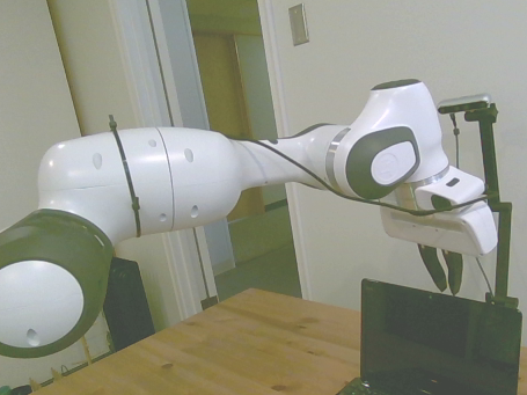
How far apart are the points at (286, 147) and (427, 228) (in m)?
0.24
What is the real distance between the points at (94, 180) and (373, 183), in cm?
30.8
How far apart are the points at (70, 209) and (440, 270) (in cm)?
55.2
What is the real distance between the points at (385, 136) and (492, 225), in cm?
19.9
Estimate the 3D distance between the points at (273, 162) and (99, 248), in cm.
28.0
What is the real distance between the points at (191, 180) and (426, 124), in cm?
31.6
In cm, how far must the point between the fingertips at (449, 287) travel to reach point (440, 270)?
3.2
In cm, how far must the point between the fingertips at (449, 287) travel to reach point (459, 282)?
3.5
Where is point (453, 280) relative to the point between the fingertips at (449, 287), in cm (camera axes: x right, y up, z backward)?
-0.4, 1.5, 3.5
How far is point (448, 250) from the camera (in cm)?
68.9
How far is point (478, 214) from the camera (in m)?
0.61
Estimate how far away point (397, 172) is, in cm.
57.3
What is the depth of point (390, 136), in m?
0.56
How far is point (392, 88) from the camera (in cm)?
57.7
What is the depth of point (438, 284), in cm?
75.8
